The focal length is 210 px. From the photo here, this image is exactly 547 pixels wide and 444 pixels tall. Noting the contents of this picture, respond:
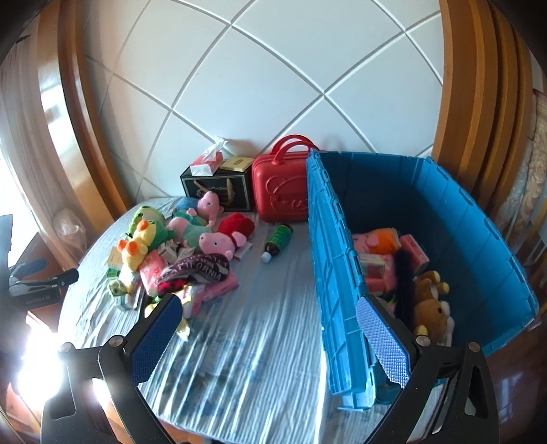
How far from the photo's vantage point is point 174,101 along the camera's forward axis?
27.41 inches

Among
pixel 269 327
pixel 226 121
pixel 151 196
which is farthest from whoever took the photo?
pixel 151 196

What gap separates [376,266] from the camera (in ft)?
1.565

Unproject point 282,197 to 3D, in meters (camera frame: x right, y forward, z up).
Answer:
(0.031, 0.698, 0.082)

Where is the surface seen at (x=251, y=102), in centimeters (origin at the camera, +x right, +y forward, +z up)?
(-7.9, 68.8, 44.0)

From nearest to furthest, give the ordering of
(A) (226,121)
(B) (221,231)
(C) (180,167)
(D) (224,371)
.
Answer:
(D) (224,371)
(B) (221,231)
(A) (226,121)
(C) (180,167)

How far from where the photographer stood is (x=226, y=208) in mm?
848

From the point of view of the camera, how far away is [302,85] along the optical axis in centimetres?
62.4

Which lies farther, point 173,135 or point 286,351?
point 173,135

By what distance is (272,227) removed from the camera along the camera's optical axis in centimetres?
76.7

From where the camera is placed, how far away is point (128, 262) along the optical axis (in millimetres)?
511

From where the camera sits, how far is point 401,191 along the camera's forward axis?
0.620 m

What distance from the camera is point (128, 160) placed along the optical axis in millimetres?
901

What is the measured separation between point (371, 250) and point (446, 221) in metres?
0.252

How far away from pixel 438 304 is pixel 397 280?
15.4cm

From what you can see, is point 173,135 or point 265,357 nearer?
point 265,357

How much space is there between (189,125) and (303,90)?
1.549 ft

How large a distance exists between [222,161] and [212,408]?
0.811m

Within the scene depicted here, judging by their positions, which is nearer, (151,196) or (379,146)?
(379,146)

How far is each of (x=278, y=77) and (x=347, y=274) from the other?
67.8 centimetres

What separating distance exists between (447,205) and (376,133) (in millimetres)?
383

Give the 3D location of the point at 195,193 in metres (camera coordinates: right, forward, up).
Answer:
(-0.315, 0.814, 0.117)

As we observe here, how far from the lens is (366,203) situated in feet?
2.137
